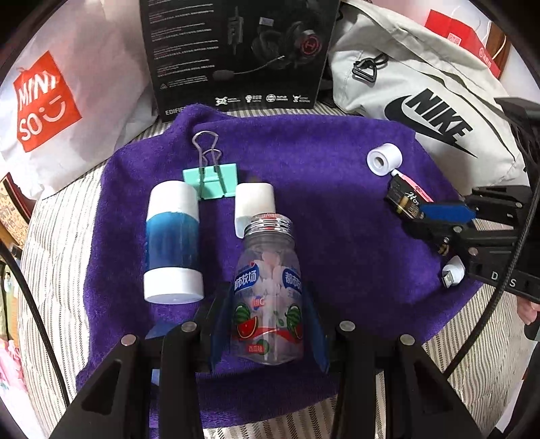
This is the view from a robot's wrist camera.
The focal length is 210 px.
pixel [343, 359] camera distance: 0.064 meters
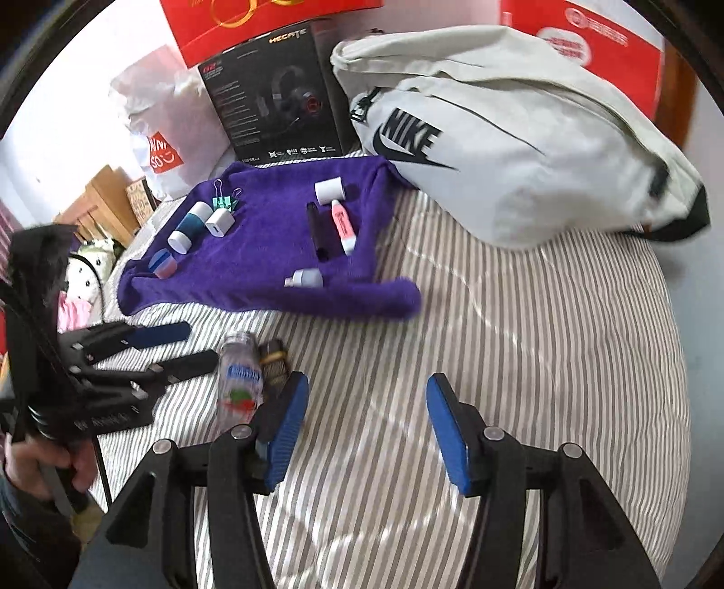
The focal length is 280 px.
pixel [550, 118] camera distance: 0.129 meters
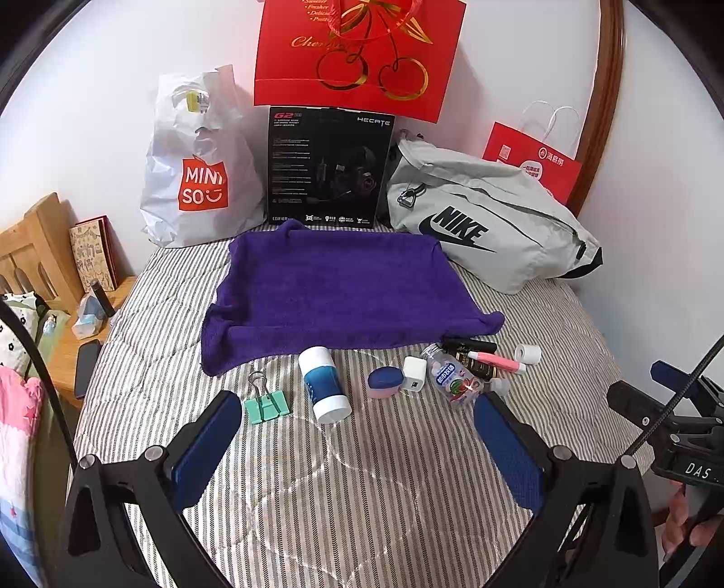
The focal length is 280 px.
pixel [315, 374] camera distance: 0.268 meters
